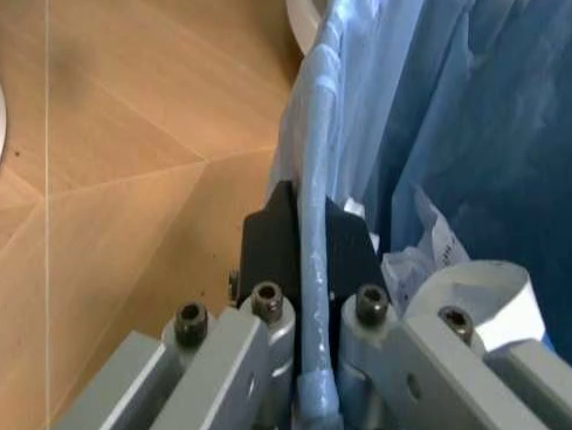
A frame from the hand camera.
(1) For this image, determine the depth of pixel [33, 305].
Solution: about 0.390 metres
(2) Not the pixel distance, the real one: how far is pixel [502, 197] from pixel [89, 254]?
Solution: about 0.405 metres
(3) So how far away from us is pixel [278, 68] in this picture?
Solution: about 0.584 metres
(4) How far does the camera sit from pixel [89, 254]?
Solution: about 0.422 metres
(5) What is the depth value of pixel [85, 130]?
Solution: about 0.483 metres
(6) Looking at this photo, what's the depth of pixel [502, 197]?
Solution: about 0.233 metres
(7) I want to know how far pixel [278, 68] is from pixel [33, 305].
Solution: about 0.405 metres
